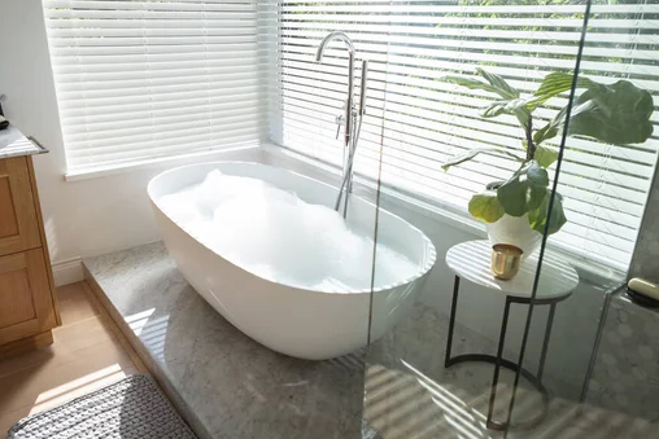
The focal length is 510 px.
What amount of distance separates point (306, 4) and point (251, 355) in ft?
6.89

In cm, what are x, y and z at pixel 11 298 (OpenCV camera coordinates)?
(-138, 34, 214)

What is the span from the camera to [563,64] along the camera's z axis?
1.51 meters

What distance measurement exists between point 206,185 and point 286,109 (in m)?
0.85

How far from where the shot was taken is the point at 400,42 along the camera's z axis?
2.16 meters

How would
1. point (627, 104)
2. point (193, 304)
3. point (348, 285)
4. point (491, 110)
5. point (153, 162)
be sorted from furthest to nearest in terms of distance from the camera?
point (153, 162) > point (193, 304) > point (348, 285) > point (491, 110) > point (627, 104)

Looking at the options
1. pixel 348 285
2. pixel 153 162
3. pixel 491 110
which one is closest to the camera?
pixel 491 110

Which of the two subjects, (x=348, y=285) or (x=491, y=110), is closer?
(x=491, y=110)

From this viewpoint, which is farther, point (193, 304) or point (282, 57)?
point (282, 57)

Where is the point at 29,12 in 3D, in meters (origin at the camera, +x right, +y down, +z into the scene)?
(-1.49, -1.03, 2.43)

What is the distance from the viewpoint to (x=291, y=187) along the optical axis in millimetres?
3055

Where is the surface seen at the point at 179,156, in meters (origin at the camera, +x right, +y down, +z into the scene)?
(-0.97, -0.41, 3.24)

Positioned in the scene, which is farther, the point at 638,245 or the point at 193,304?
the point at 193,304

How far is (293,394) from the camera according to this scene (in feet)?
6.52

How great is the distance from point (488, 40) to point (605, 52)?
19.0 inches

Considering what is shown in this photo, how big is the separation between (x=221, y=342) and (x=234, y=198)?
2.93 ft

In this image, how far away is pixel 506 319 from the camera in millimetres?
1696

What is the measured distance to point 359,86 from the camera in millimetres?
2610

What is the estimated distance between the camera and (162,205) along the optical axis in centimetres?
268

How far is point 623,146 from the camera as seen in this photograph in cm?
155

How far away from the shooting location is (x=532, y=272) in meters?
1.63

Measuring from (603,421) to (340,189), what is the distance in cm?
156

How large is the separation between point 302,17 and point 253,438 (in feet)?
7.88
